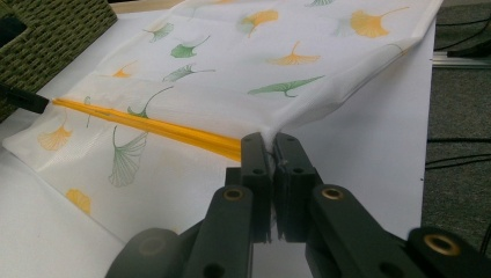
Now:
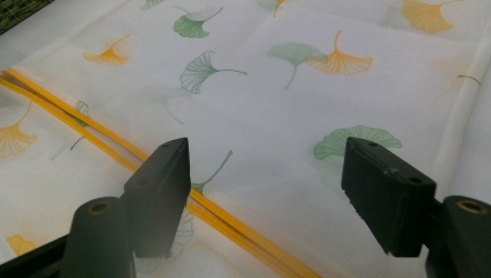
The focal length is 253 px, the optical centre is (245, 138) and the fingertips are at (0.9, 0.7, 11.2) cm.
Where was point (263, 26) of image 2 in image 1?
[238, 44]
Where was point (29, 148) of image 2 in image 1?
[70, 139]
